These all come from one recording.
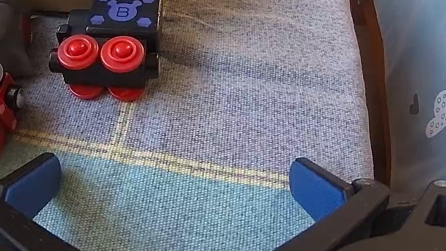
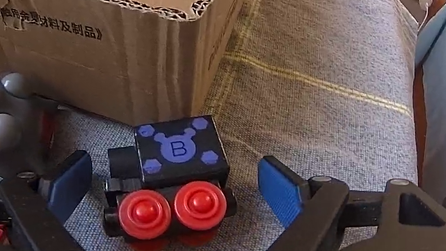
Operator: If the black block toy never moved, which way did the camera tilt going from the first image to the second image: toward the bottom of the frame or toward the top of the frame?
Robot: Toward the top of the frame.
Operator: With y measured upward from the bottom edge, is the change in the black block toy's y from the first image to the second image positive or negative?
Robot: Negative.
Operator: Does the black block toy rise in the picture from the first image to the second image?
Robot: No.
